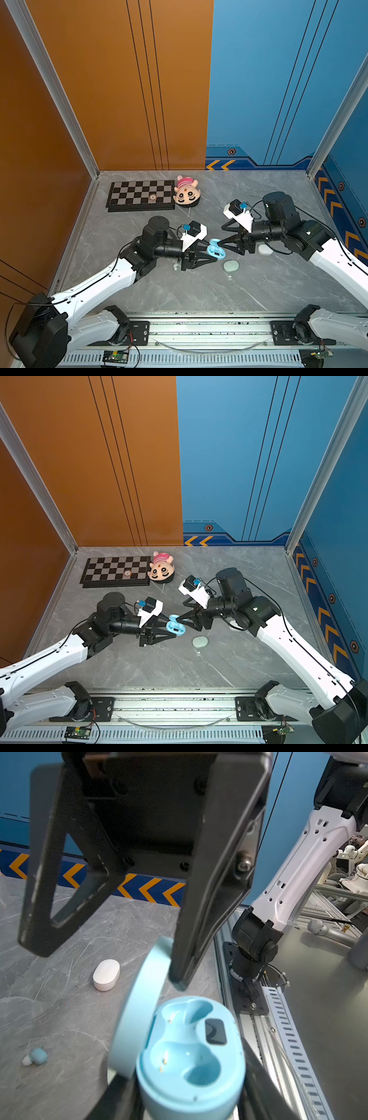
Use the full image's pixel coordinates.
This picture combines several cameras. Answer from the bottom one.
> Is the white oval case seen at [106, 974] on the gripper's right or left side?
left
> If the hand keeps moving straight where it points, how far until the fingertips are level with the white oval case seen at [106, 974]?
about 248 mm
